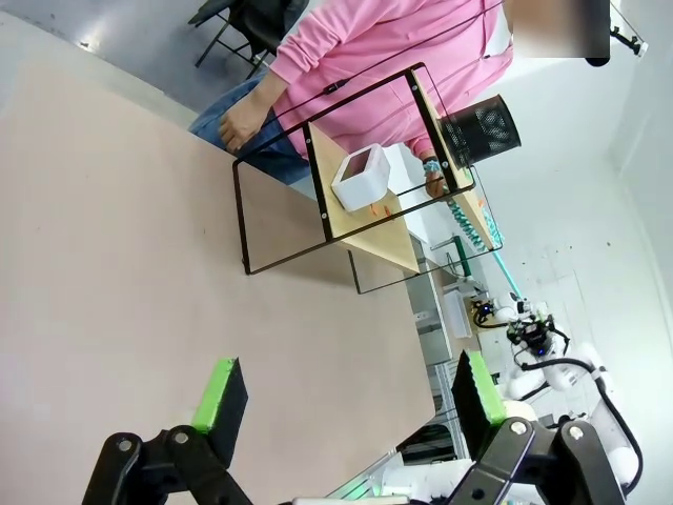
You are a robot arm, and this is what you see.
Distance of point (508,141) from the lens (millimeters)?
480 millimeters
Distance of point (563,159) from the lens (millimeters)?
3209 millimeters
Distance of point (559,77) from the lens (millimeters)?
2310 millimeters
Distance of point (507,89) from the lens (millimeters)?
2424 millimeters
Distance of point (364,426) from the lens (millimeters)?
720 millimeters
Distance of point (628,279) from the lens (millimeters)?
2788 millimeters
